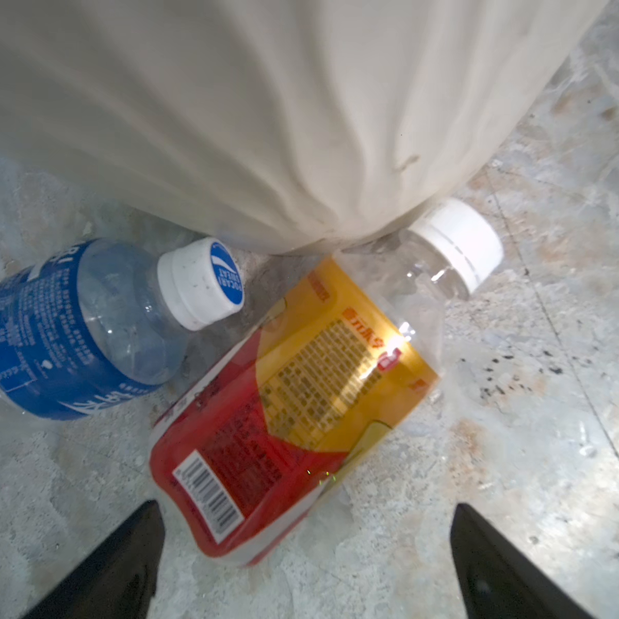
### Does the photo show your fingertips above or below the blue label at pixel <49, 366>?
below

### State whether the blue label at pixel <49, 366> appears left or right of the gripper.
left

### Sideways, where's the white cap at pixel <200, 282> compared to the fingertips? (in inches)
left by 1.4 inches

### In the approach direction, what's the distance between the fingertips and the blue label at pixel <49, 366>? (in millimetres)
about 40 millimetres

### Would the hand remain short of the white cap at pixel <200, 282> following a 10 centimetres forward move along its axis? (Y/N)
N

